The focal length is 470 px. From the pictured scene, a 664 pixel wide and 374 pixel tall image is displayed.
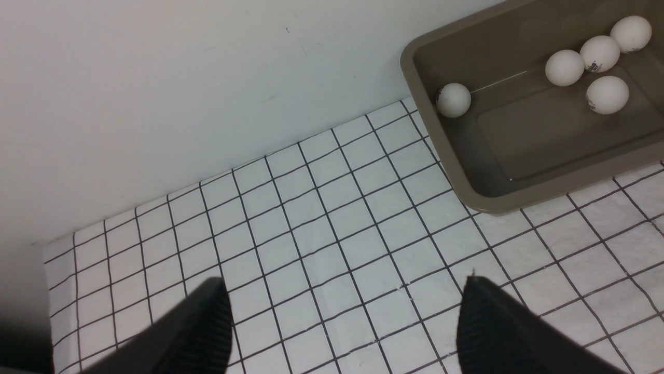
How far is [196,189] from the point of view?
637mm

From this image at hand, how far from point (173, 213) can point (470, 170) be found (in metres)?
0.387

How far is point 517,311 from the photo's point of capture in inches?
3.78

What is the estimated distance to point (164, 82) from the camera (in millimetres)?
487

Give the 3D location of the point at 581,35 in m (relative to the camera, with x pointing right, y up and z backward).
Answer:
(0.285, 0.182, -0.543)

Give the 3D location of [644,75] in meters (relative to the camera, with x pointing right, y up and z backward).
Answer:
(0.357, 0.136, -0.541)

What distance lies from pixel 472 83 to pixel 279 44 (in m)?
0.239

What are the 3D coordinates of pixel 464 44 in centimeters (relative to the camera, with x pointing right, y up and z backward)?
(14.4, 16.3, -51.8)

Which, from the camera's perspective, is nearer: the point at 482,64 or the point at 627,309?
the point at 627,309

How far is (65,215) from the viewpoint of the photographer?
0.624 m

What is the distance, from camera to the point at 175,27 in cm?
43.8

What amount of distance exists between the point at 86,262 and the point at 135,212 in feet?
0.295

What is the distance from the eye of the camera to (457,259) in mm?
497

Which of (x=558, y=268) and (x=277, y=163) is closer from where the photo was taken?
(x=558, y=268)

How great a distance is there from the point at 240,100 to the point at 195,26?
111 mm

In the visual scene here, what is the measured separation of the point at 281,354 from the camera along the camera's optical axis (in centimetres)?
50.1

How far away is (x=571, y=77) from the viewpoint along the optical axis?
53.1cm

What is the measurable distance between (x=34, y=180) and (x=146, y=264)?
16.2cm

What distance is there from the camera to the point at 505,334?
0.293 ft

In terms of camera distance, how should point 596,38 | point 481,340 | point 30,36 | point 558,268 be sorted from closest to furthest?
1. point 481,340
2. point 30,36
3. point 558,268
4. point 596,38

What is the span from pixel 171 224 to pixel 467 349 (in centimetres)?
56.8

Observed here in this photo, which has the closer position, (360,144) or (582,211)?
(582,211)

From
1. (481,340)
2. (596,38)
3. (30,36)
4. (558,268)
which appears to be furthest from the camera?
(596,38)
